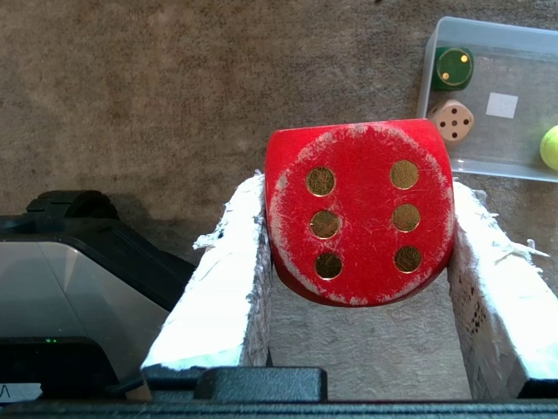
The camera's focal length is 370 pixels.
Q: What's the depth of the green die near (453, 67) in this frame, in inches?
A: 18.5 in
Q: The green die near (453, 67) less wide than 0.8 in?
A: no
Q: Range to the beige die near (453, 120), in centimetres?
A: 48.5 cm
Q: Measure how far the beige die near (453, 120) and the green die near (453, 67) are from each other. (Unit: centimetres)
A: 6.5 cm
